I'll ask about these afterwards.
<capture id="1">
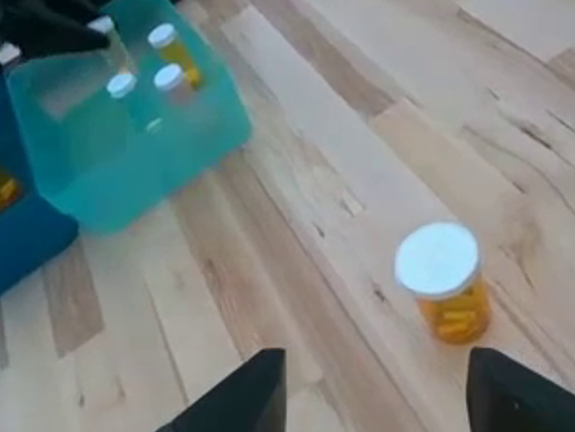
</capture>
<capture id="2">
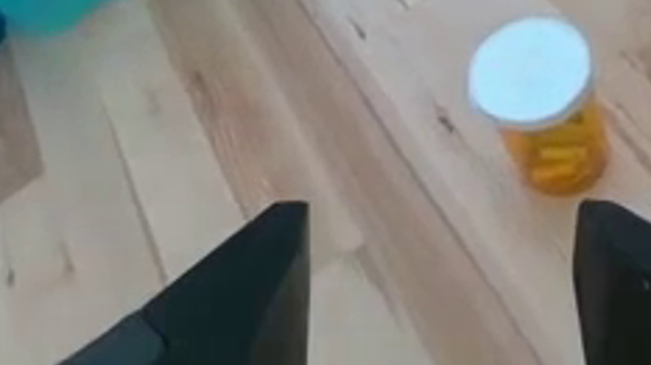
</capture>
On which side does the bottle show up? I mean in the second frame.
Right.

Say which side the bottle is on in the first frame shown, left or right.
Right.

